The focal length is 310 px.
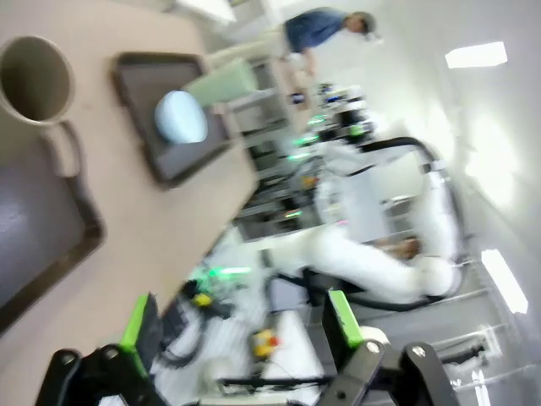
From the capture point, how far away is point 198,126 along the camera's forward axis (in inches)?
25.20

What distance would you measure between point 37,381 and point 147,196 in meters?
0.364

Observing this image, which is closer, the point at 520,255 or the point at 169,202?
the point at 169,202

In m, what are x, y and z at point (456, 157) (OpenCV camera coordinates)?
(2.438, -0.657, 3.338)

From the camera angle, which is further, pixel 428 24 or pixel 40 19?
pixel 428 24

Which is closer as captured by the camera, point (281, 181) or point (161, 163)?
point (161, 163)

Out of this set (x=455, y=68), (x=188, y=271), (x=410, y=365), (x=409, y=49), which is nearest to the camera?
(x=410, y=365)

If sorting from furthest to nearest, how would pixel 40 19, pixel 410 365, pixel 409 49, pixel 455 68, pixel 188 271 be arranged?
pixel 409 49 → pixel 455 68 → pixel 188 271 → pixel 40 19 → pixel 410 365

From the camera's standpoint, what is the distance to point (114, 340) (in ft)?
1.240

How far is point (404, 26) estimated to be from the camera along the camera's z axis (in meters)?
3.607

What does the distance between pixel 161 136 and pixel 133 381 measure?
585 mm

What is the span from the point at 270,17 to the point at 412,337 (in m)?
4.084

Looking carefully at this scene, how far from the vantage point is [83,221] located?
14.99 inches

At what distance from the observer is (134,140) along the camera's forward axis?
0.525 meters

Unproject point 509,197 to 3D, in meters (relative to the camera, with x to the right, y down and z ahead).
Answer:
(2.307, -0.113, 2.234)

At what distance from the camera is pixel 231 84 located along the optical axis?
667 millimetres

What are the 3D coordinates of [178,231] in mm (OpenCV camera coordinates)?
(-168, 43, 587)

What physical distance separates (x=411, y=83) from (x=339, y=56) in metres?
1.156

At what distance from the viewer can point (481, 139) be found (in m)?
2.561

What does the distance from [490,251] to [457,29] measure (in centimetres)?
242.7

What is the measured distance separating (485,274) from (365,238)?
1.971 meters

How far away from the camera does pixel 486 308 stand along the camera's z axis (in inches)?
100.71

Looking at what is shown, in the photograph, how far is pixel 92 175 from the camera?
417 mm
